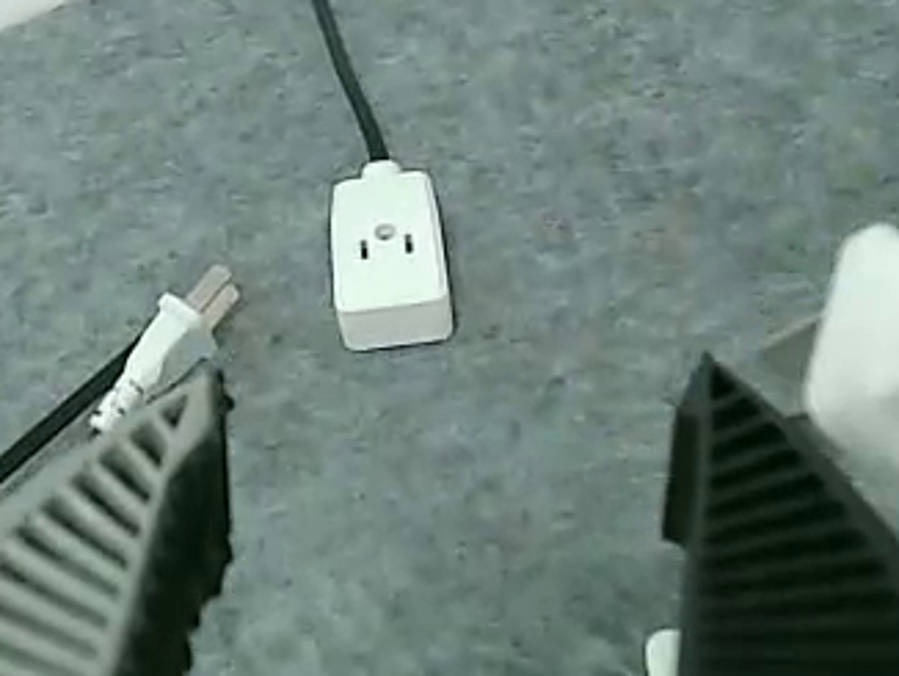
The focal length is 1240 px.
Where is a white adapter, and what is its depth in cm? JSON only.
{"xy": [387, 252], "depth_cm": 33.0}
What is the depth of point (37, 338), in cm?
35.6
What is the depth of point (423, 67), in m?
0.414
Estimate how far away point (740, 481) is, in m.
0.104
